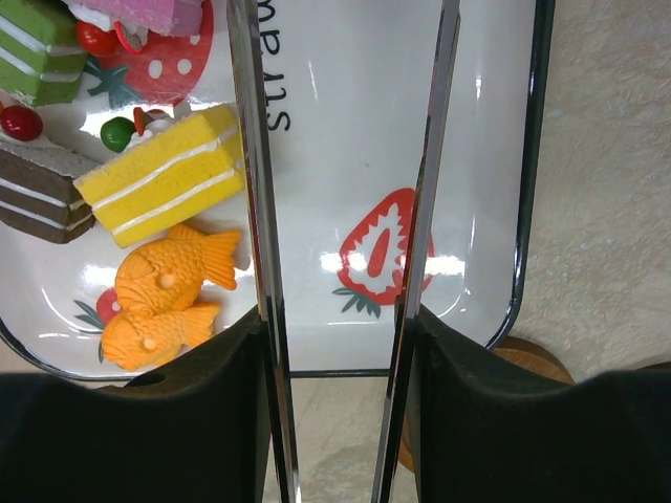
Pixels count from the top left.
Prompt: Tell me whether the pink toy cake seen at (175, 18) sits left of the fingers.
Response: yes

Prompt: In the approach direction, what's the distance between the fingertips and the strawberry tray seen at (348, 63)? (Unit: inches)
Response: 3 inches from the fingertips.

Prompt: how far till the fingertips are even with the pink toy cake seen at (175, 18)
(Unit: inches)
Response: 3 inches or so.

